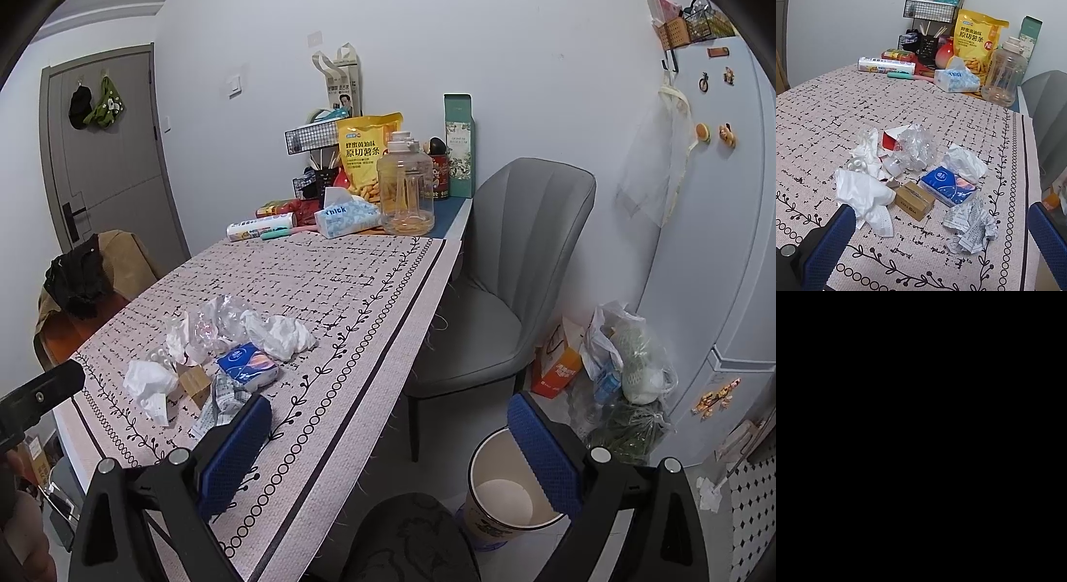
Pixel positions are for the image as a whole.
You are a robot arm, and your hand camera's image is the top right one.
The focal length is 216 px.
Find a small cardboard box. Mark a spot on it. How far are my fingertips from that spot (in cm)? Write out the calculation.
Where the fingertips would meet: at (940, 201), depth ≈ 13.1 cm
Small cardboard box: at (915, 201), depth ≈ 26.9 cm
Forward = object depth - fingertip depth = 26.9 - 13.1 = 13.8 cm
Right of the fingertips ≈ -3.2 cm
Down from the fingertips ≈ 3.7 cm
Straight-line distance = √(forward² + right² + down²) = √(13.8² + (-3.2)² + 3.7²) = 14.6 cm
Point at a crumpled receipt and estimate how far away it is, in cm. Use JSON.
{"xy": [971, 229], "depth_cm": 22.3}
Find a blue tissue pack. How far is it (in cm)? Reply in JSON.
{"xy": [950, 185], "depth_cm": 31.0}
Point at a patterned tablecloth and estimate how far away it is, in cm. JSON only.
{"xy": [801, 131], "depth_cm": 36.2}
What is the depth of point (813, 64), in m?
1.388
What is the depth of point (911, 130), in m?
0.335
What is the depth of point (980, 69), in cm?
80.7
